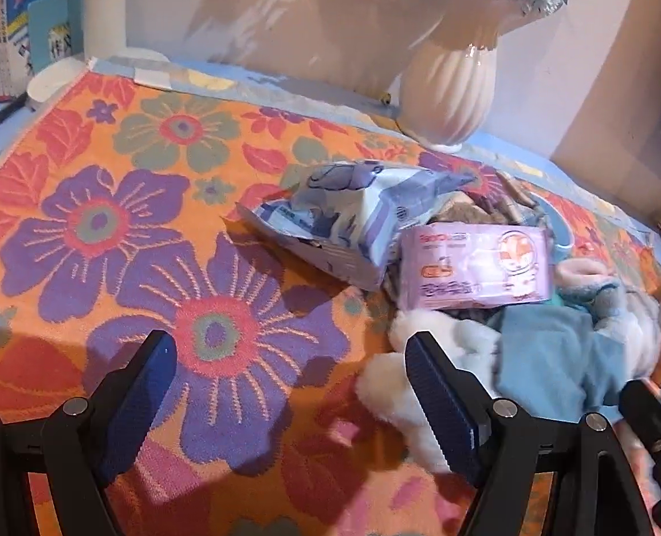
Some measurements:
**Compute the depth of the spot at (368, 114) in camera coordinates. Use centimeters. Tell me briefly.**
Somewhere near 33.5 cm.

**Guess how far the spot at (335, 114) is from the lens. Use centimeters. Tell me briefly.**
The camera is 30.8 cm from the spot at (335, 114).

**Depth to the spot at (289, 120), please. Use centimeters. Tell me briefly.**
It's 26.4 cm away.

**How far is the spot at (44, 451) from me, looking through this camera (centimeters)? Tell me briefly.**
Close to 4.8 cm.

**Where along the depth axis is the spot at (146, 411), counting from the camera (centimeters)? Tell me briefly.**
About 8.4 cm from the camera.

